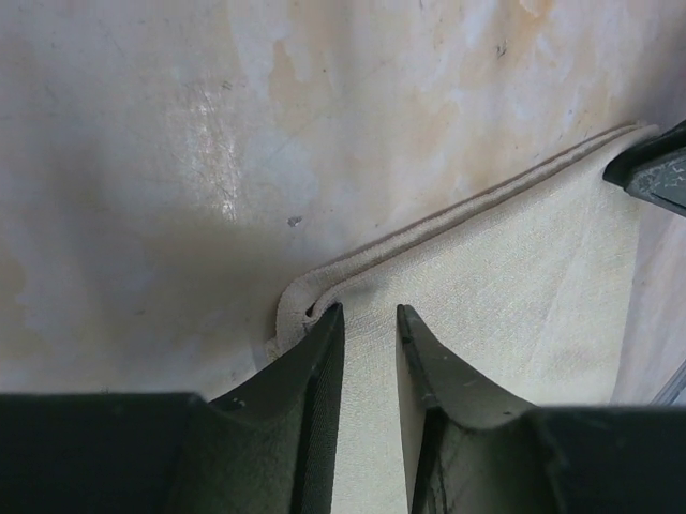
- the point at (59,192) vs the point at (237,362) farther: the point at (237,362)
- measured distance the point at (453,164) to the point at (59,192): 12.4 cm
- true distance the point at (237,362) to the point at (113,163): 6.5 cm
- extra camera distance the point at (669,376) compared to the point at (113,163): 50.9 cm
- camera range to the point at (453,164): 16.9 cm
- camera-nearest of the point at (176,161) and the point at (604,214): the point at (176,161)
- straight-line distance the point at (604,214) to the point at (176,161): 24.9 cm
